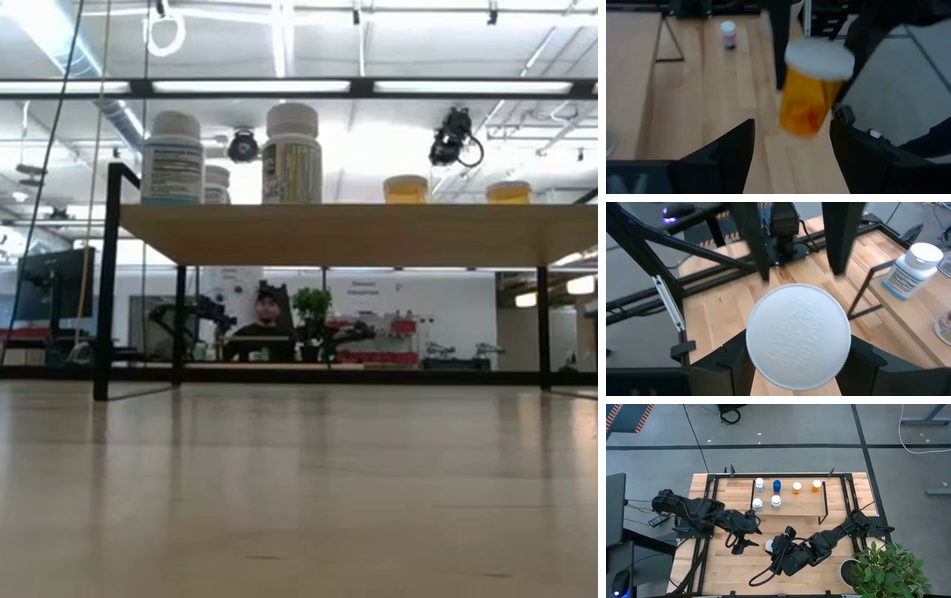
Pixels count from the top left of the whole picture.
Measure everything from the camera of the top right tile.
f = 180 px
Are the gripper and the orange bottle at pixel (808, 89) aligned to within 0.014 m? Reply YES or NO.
NO
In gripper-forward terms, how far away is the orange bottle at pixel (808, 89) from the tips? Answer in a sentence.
The fingertips would draw level with the orange bottle at pixel (808, 89) after a forward move of 0.01 m.
